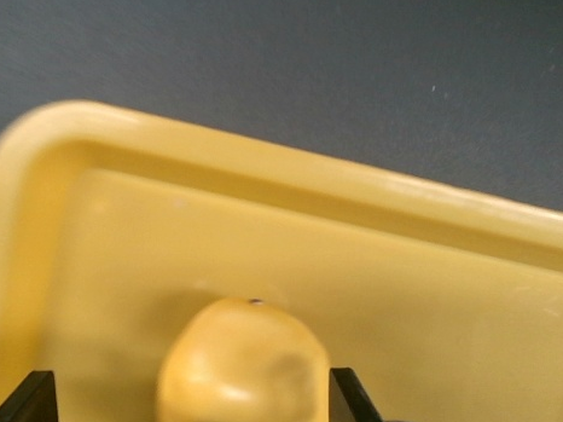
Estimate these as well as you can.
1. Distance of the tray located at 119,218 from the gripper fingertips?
That's about 0.083 m.
